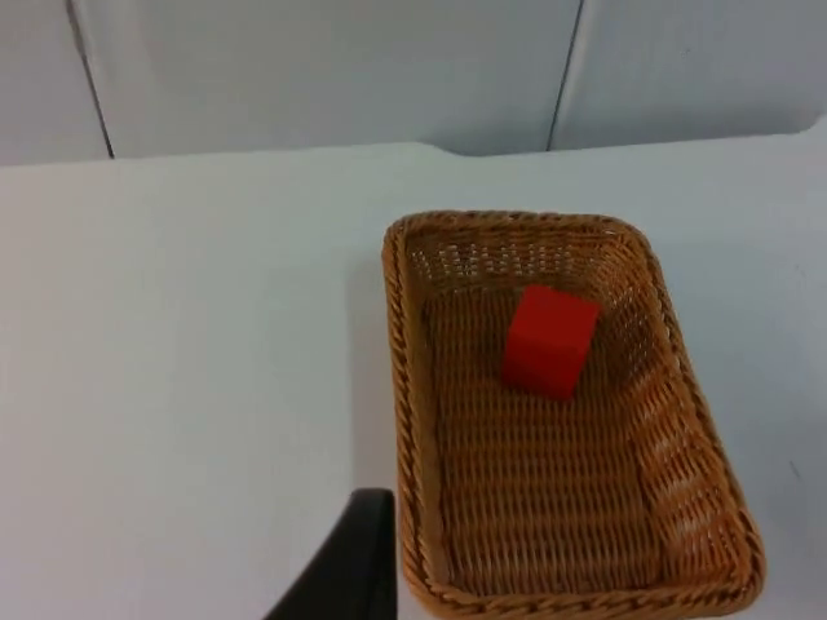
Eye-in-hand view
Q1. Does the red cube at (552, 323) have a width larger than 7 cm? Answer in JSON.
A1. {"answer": false}

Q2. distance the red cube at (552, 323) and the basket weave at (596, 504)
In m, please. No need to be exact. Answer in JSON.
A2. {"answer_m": 0.11}

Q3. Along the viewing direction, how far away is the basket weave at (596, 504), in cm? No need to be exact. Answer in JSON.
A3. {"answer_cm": 48}

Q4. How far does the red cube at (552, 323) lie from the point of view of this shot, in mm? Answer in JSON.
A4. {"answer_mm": 493}

